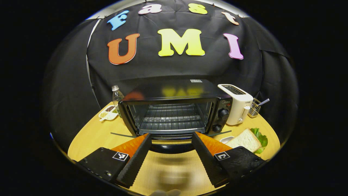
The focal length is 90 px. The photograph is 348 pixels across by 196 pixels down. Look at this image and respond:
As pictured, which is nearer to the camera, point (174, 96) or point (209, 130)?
point (174, 96)

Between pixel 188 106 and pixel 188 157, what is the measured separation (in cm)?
27.2

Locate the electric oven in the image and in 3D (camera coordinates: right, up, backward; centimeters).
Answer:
(174,114), at (0.4, -7.2, -36.5)

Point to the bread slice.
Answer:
[244, 140]

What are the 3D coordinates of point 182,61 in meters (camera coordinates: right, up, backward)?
(0.061, 0.295, -0.540)

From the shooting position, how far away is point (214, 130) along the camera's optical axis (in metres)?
0.243

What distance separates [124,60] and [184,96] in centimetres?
59.0

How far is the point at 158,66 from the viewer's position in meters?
0.550

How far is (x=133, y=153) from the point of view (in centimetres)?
7.4

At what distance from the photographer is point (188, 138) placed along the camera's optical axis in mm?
269

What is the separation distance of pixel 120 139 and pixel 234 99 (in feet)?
1.607

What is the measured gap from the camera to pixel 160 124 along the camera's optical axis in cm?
31.8

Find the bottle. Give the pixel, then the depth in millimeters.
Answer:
(117, 96), 300 millimeters

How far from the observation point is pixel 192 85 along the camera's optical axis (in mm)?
292

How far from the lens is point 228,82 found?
593mm

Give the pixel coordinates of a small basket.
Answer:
[254,108]

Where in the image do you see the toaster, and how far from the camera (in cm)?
[237, 104], 26.2 cm

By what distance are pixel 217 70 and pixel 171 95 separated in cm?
53.0

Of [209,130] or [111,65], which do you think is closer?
[209,130]

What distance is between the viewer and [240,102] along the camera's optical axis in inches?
9.82

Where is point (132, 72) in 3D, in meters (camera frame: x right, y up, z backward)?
(-0.298, 0.226, -0.554)

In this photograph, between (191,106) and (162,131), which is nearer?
(162,131)

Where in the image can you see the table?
[174,169]
